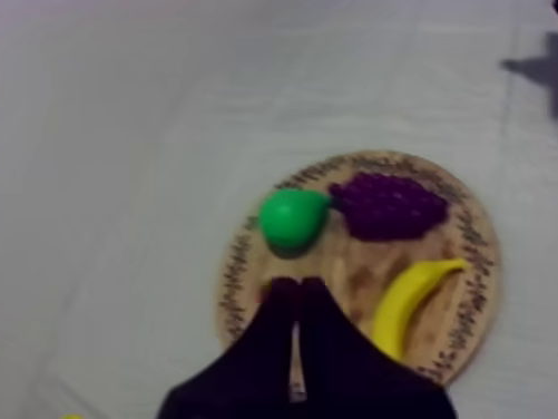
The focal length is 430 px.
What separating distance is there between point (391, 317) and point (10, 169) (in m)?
0.575

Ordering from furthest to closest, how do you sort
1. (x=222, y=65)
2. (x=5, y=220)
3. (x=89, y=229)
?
1. (x=222, y=65)
2. (x=89, y=229)
3. (x=5, y=220)

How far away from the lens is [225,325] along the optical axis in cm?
51.9

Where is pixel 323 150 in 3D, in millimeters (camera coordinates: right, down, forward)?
(64, -84, 618)

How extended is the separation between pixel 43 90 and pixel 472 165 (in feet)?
2.077

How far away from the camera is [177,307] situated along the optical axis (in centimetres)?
59.6

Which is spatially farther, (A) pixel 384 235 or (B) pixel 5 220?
(B) pixel 5 220

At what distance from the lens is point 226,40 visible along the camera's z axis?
85.9 centimetres

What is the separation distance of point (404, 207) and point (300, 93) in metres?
0.348

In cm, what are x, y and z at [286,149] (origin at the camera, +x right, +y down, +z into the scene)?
(1.2, -9.2, 66.0)

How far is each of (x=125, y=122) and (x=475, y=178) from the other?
570mm

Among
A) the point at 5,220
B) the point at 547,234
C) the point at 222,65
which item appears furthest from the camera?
the point at 222,65

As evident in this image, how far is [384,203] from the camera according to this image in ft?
1.516

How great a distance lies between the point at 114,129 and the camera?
27.56 inches

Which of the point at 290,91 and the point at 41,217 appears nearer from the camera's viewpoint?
the point at 41,217

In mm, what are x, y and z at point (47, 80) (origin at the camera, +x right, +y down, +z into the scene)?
(-370, -205, 594)

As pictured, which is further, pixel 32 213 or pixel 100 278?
pixel 100 278

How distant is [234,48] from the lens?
87.6 centimetres

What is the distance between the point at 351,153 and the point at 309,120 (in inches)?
5.38

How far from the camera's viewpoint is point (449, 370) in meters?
0.368

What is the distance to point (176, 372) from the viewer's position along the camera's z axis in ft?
1.755

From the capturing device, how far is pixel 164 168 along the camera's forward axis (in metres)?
0.786

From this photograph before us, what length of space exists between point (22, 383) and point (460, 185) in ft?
2.416
